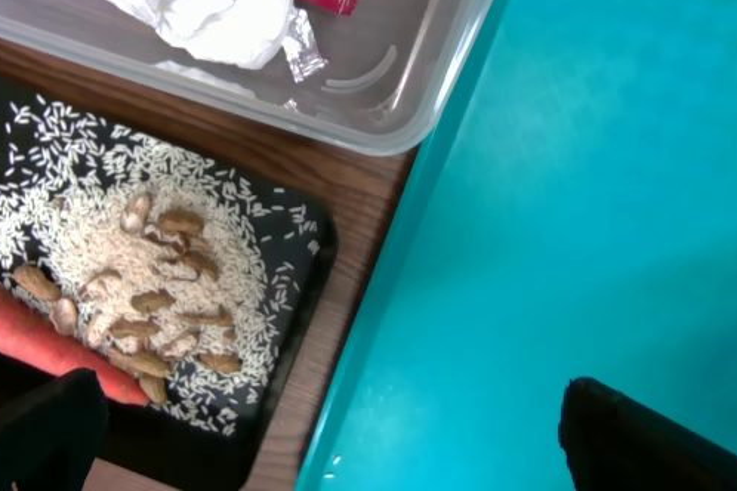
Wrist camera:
What's the left-right separation from the fingertips to the black tray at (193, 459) (millimetres)? left 87
camera view, up or down, to get the fingers pointed at the black tray down
